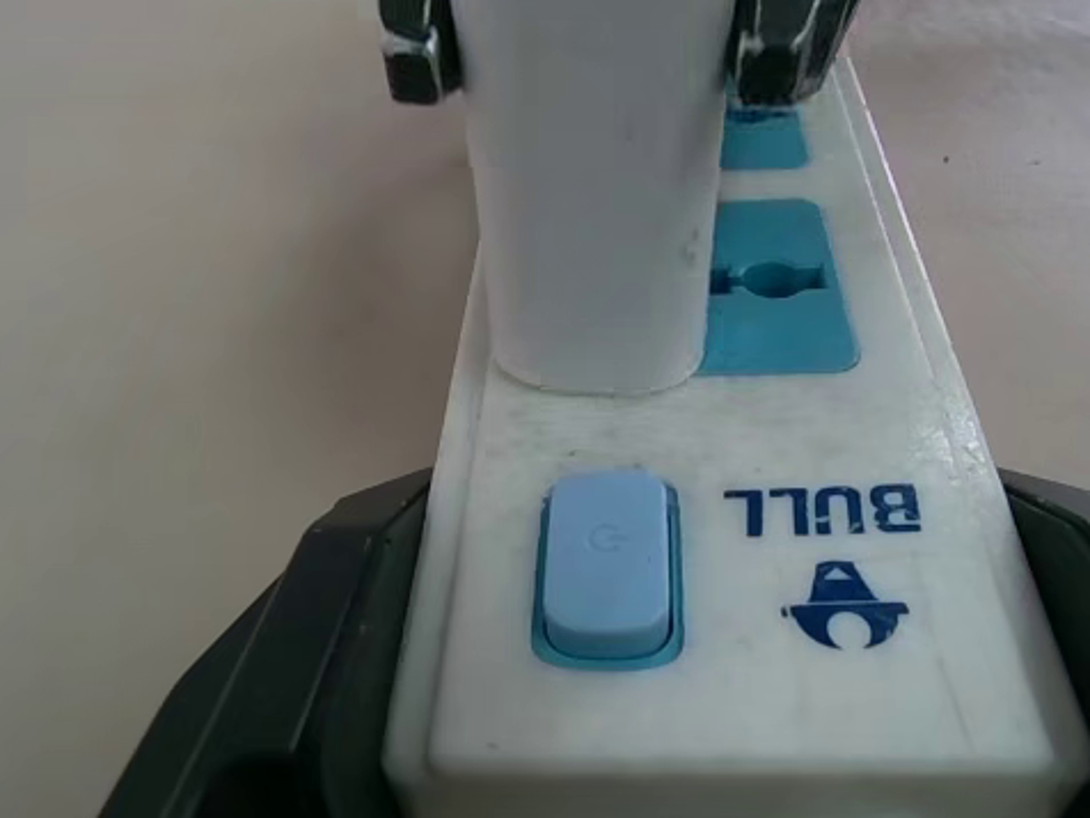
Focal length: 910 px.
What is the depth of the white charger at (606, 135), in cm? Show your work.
Real span ≈ 2.1 cm
Opposite edges: (468, 135), (722, 135)
Span in the image = 722 - 468 = 254 px
Distance = focal length × real span / span in the image = 910 × 2.1 / 254 = 7.5 cm
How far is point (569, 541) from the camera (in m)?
0.082
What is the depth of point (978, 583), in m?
0.081
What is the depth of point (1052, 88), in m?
0.207
